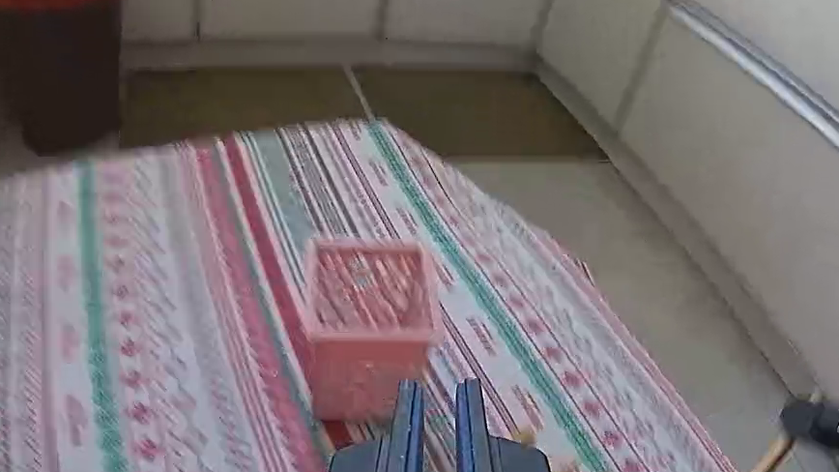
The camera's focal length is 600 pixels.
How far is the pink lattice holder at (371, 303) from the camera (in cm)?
39.4
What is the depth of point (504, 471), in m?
0.092
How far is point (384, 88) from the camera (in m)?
1.289
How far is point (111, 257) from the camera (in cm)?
43.5
